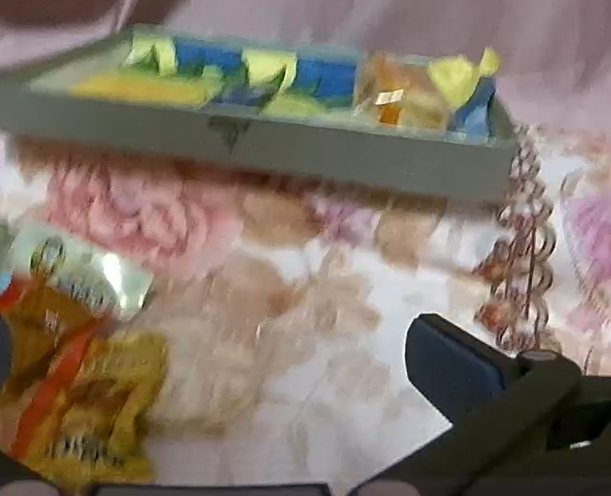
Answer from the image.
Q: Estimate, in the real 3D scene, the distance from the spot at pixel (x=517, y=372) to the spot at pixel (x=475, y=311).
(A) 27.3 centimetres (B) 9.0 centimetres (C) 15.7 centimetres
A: A
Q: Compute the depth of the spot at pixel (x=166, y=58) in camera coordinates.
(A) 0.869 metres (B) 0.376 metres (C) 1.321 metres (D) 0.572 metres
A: D
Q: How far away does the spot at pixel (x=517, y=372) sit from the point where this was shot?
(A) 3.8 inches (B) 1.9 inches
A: A
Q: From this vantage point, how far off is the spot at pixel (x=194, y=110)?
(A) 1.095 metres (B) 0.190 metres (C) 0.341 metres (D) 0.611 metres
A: C
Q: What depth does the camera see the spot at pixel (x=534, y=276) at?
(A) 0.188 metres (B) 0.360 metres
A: B
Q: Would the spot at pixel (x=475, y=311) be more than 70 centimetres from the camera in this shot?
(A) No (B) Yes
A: A
